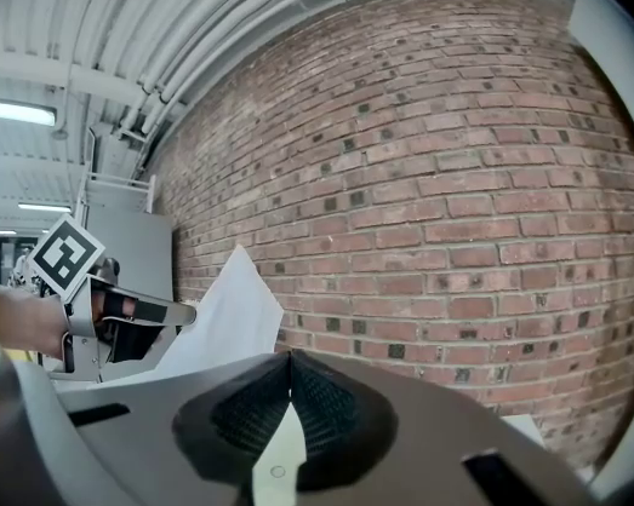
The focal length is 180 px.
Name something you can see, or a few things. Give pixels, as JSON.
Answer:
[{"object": "sheet", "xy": [226, 312]}]

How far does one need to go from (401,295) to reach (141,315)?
489 millimetres

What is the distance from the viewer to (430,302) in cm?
39.8

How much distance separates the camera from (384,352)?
0.43 meters

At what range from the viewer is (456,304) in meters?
0.37

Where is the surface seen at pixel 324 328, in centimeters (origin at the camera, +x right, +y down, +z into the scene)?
(2.4, 22.2, 51.5)

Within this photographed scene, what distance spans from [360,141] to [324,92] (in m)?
0.27

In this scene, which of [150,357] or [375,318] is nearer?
[375,318]

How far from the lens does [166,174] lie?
1164 millimetres

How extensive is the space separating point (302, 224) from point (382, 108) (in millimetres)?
433

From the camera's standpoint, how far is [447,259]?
387mm

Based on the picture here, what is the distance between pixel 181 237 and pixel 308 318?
0.95m

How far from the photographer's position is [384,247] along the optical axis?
0.45 metres

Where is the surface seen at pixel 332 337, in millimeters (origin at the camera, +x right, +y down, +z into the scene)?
(49, 242, 501)

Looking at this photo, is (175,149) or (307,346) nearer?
(307,346)

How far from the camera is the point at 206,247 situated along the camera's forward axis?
2.623ft

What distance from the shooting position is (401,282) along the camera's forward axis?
1.417ft

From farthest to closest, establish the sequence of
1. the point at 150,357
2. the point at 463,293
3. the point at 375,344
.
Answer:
the point at 150,357 > the point at 375,344 > the point at 463,293
